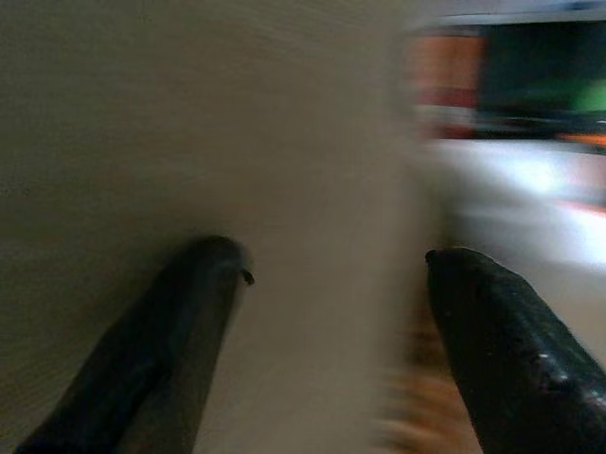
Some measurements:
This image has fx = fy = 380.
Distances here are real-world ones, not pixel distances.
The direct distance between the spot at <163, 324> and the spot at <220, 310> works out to 2.0 cm.
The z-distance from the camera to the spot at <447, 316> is 8.6 cm.
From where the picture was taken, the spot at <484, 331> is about 7.0 cm away.
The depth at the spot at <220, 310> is 8.3 cm.
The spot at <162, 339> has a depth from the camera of 6.2 cm.
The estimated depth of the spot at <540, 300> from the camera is 6.9 cm.
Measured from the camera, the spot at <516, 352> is 6.1 cm away.
